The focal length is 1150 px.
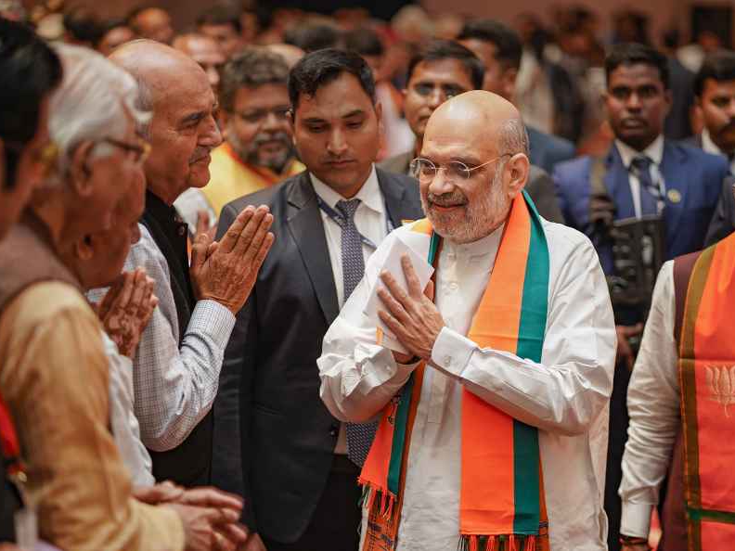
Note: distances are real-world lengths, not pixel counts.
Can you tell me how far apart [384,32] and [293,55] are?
259 inches

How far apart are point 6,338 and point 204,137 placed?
4.43 feet

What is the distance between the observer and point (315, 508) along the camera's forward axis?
3.56 meters

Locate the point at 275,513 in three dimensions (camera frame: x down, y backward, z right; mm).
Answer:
(736, -3558, -286)

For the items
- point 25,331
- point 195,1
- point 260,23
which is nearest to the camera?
point 25,331

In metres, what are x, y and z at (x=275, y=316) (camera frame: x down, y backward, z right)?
(0.13, -3.59, -0.29)

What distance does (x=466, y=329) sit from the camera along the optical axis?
3102 millimetres

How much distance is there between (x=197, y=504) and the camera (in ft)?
7.52

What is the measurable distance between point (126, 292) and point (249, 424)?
115 centimetres

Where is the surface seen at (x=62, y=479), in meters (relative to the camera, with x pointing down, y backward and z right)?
(0.34, -1.91, -0.51)

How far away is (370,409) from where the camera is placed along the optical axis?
3.09 metres

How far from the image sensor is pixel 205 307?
9.79ft

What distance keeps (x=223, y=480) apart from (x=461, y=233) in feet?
3.43

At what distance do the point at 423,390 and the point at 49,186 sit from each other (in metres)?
1.34

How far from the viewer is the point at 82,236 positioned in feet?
7.03

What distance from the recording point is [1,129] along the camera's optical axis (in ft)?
6.08

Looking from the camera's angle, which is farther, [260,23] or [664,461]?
[260,23]

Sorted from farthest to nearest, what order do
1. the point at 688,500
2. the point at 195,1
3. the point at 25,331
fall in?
1. the point at 195,1
2. the point at 688,500
3. the point at 25,331

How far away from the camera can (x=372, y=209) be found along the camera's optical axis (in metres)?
3.81

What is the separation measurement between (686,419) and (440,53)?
2.18 meters

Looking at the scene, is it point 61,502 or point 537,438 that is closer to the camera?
point 61,502

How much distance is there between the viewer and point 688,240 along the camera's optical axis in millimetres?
4797

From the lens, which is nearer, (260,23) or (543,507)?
(543,507)
